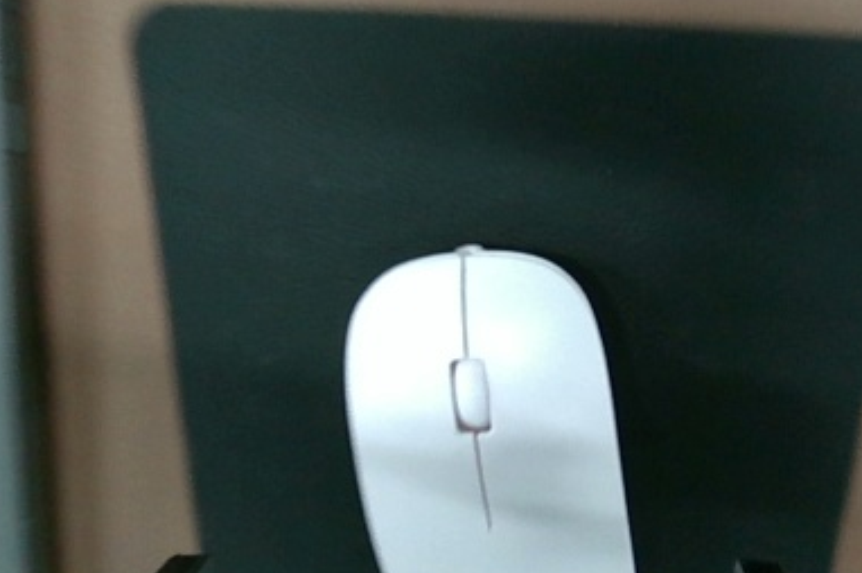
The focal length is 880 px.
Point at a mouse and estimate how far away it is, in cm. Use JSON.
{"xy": [477, 380], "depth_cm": 19.1}
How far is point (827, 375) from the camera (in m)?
0.19
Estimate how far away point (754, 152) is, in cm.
17.5
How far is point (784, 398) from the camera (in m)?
0.19
